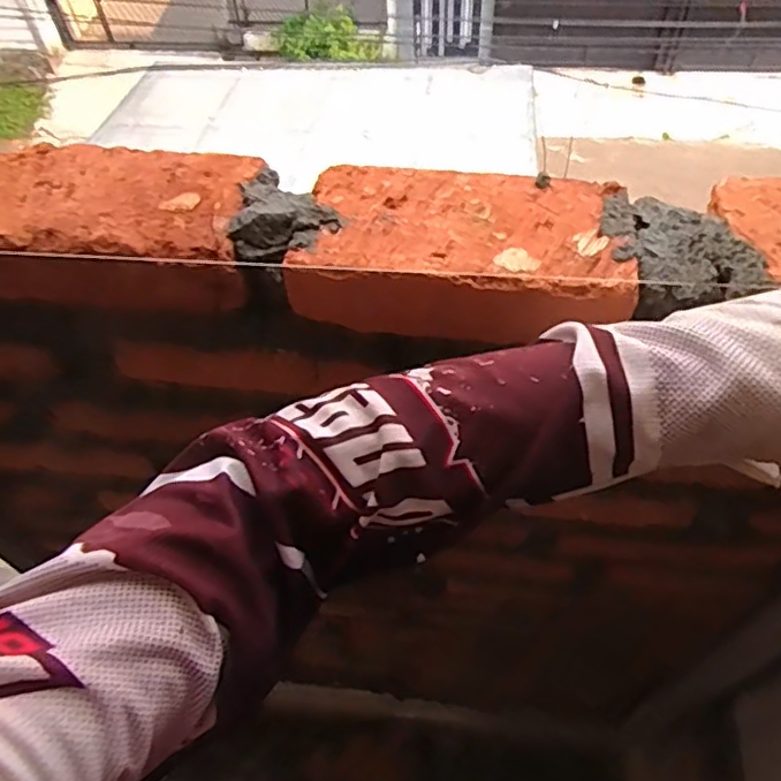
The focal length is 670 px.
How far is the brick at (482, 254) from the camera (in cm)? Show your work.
Edges: (286, 254), (637, 277)
Real span ≈ 20.7 cm
Span in the image = √((637 - 286)² + (277 - 254)²) = 352 px
Depth = focal length · real span / span in the image = 670 · 20.7 / 352 = 39.4 cm
